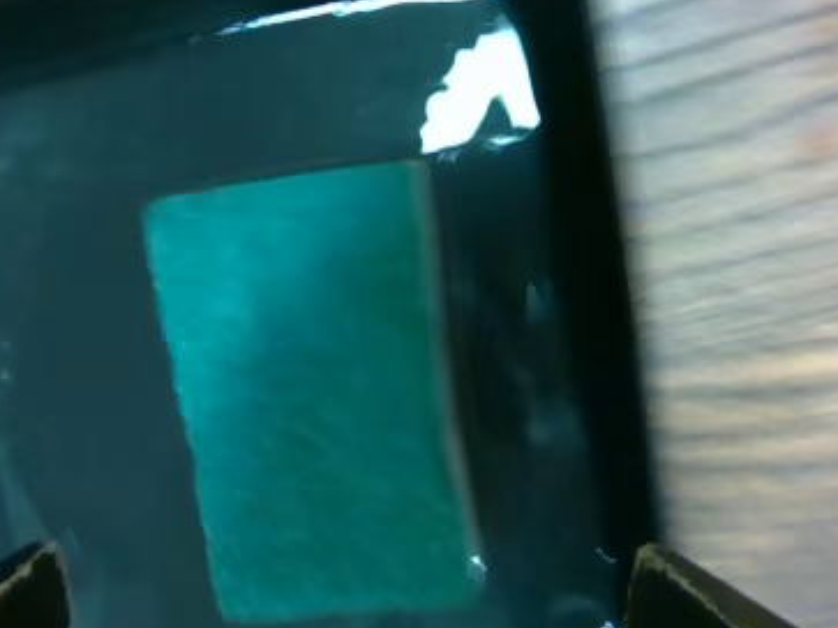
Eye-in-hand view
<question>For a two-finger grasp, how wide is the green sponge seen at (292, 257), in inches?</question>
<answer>The green sponge seen at (292, 257): about 2.1 in.</answer>
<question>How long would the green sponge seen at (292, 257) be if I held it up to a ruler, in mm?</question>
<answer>close to 89 mm</answer>
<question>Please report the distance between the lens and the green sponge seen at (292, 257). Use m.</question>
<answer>It's 0.146 m away.</answer>
